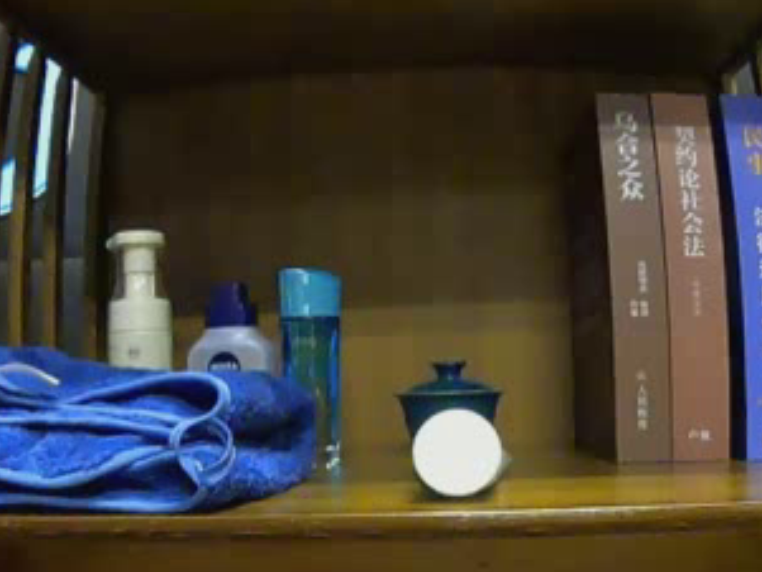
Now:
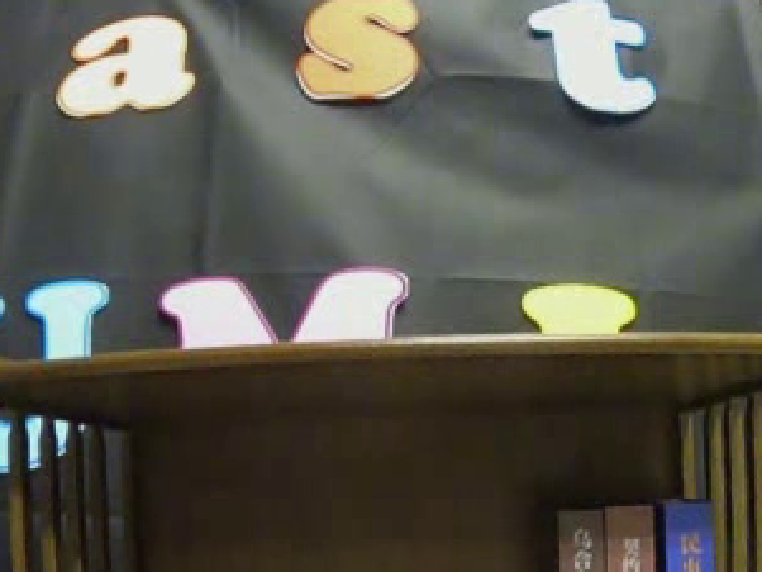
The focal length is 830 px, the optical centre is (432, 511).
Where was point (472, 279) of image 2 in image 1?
hidden
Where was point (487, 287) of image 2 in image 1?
hidden
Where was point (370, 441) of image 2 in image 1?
[375, 96]
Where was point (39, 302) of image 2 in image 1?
hidden
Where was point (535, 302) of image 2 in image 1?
hidden
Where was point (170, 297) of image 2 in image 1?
hidden
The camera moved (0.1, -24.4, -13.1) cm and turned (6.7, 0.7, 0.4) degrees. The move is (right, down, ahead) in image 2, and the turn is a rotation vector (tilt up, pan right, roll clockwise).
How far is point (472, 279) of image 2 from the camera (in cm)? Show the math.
In image 1: hidden, so can't triangulate
Depth ≈ 108.4 cm
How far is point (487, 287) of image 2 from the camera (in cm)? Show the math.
In image 1: hidden, so can't triangulate
Depth ≈ 108.4 cm
